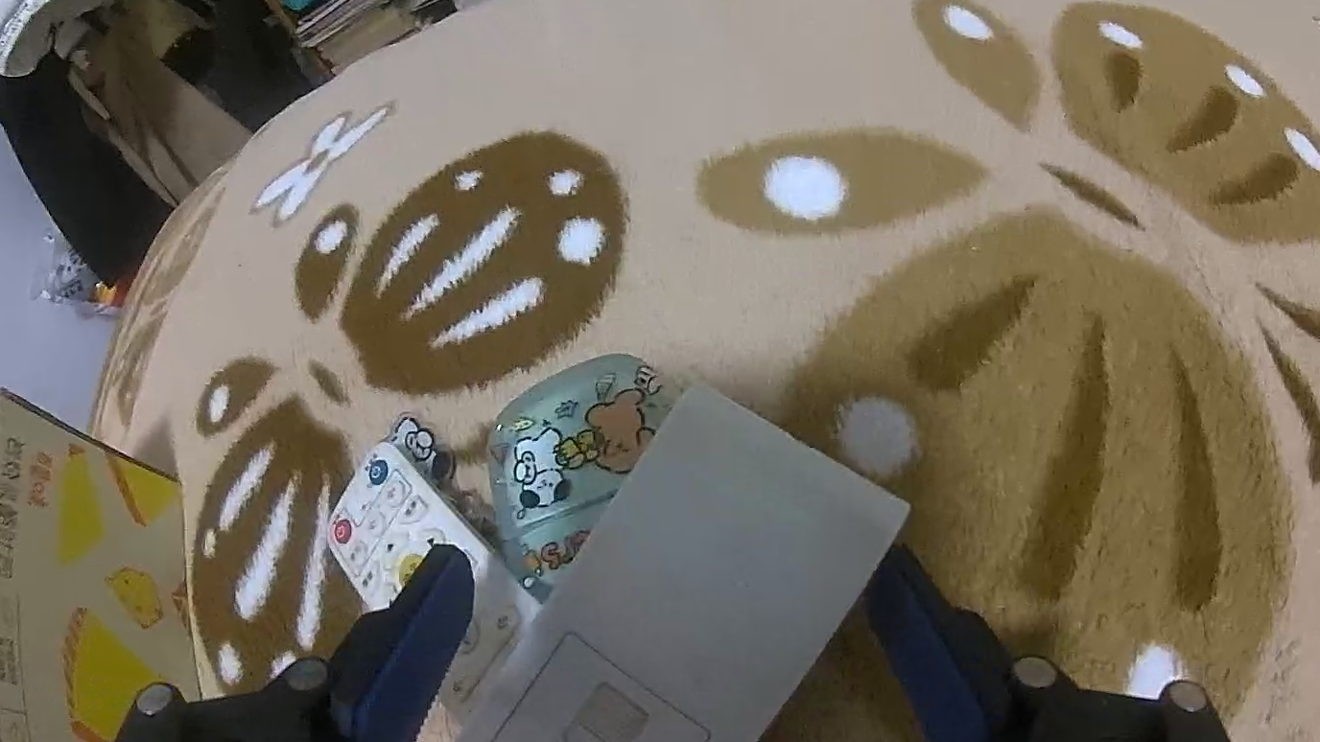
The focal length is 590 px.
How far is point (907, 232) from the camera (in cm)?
16.1
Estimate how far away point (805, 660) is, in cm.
9.4
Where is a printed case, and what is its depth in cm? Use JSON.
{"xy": [576, 468], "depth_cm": 13.2}
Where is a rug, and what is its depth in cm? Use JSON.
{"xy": [1007, 257], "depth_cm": 14.9}
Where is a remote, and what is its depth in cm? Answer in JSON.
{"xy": [403, 525], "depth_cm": 15.3}
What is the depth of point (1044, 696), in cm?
6.3
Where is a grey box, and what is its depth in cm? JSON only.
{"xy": [700, 621], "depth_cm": 10.0}
